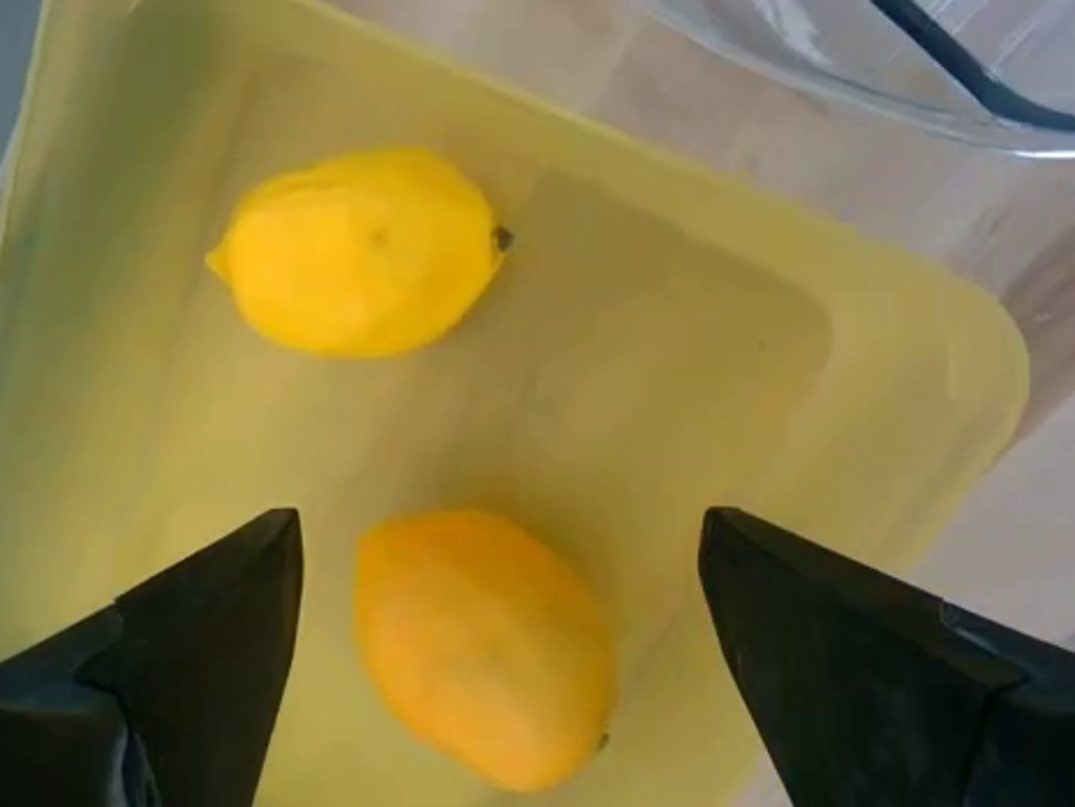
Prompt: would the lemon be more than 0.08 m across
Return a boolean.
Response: False

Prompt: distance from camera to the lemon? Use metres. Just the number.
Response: 0.159

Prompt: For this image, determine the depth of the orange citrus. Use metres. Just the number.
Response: 0.171

